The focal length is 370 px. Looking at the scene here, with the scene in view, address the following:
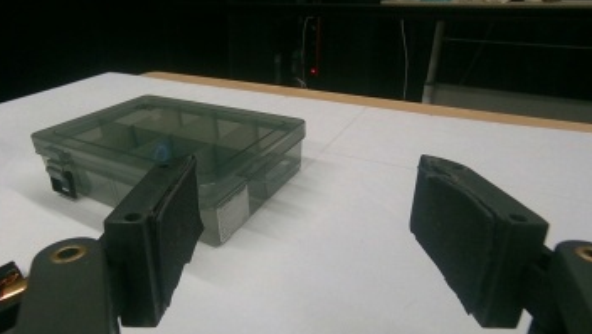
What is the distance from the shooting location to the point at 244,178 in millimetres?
241

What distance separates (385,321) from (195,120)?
0.798 ft

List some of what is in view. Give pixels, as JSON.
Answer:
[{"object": "box", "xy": [174, 150]}]

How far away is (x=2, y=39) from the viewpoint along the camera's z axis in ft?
3.451

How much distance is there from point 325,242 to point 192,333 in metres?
0.102

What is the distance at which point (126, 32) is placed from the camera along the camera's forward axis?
1.479m

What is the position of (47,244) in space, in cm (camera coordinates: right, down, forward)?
(-17.2, 5.4, 24.2)

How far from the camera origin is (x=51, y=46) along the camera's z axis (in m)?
1.201

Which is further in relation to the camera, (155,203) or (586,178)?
(586,178)

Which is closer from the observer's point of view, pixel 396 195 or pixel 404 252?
pixel 404 252

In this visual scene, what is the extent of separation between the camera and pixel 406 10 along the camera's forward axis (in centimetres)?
108.0

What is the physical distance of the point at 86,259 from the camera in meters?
0.063

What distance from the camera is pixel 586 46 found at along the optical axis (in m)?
1.466

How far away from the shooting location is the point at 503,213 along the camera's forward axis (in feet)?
0.237

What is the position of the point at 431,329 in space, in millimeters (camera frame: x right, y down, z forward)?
(67, 82, 184)

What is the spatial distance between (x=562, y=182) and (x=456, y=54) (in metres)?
1.537

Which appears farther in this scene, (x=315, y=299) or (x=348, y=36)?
(x=348, y=36)
